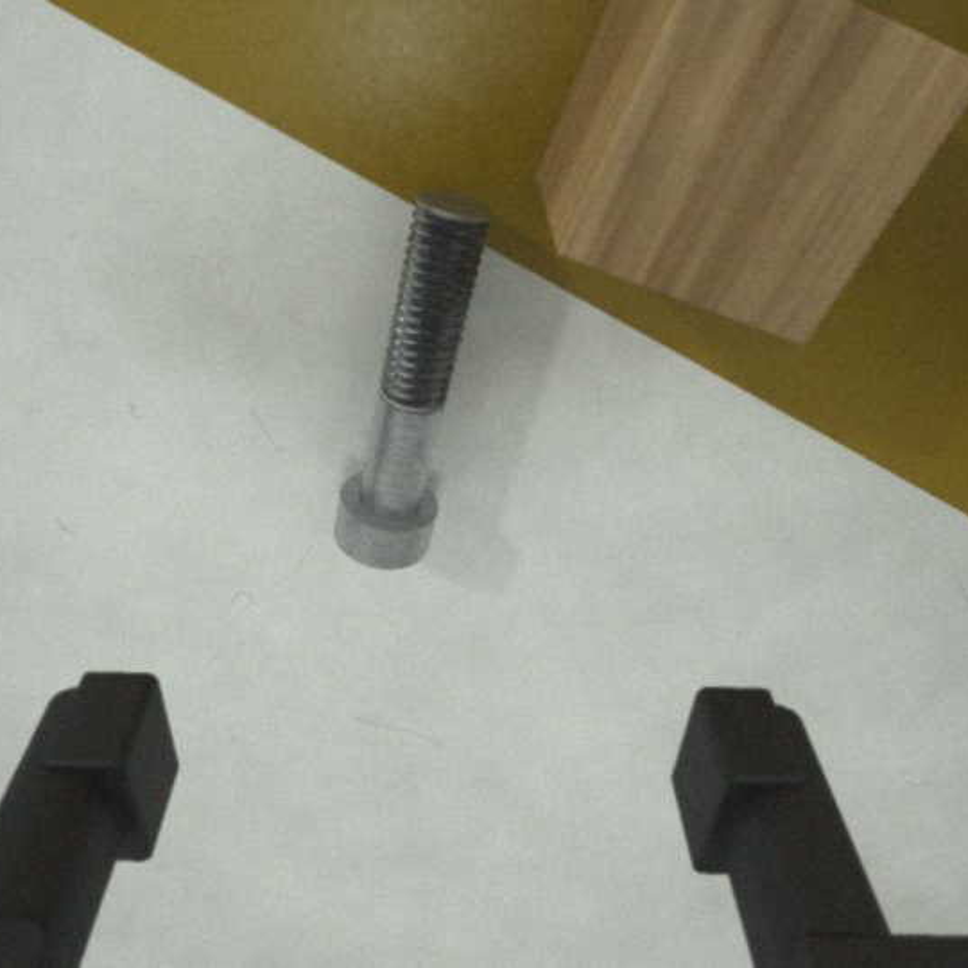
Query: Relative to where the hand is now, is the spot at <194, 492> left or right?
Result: Easy: left.
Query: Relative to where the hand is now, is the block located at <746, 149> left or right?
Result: Easy: right.
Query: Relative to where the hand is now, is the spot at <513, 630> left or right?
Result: Easy: right.
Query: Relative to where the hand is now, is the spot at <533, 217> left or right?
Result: Easy: right.
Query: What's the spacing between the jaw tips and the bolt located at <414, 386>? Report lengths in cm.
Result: Distance is 8.4cm.
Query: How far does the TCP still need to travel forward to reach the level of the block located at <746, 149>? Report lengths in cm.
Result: Looks like 5.5cm.
